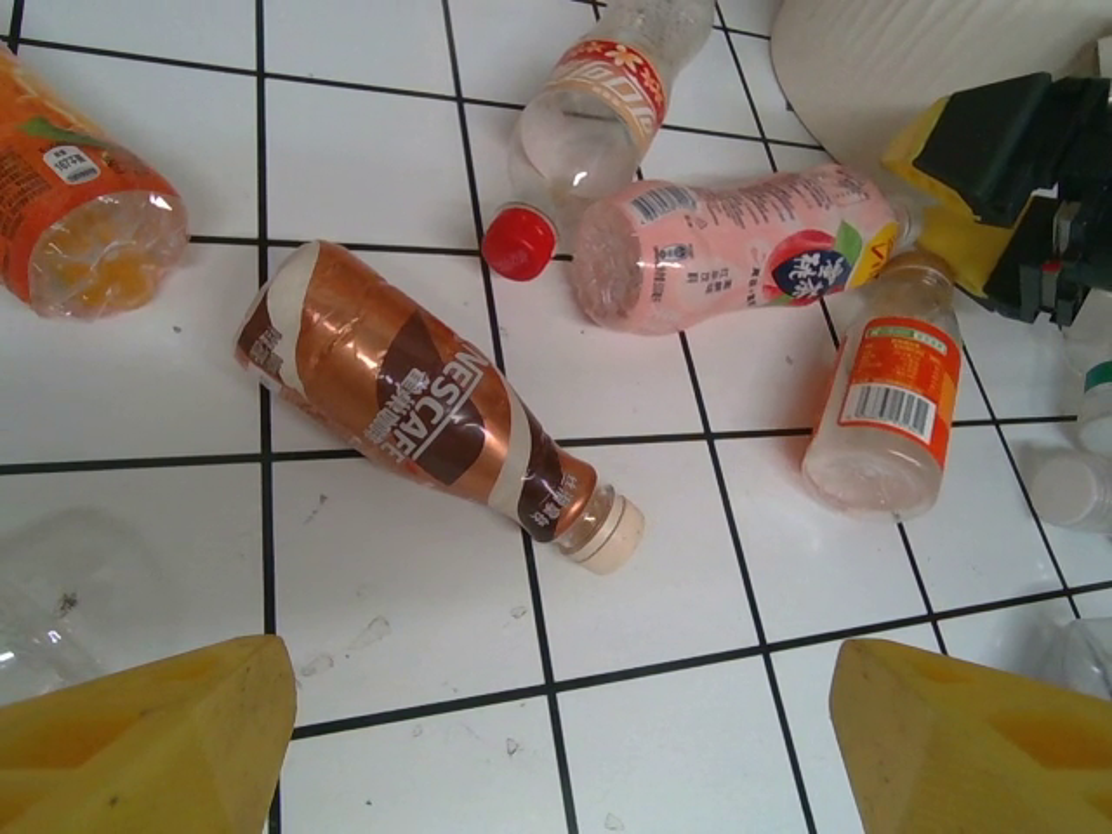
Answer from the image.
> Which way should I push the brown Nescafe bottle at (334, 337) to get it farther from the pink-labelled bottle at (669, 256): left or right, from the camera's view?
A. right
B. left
B
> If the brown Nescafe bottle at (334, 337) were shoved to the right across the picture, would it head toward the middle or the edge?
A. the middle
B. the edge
A
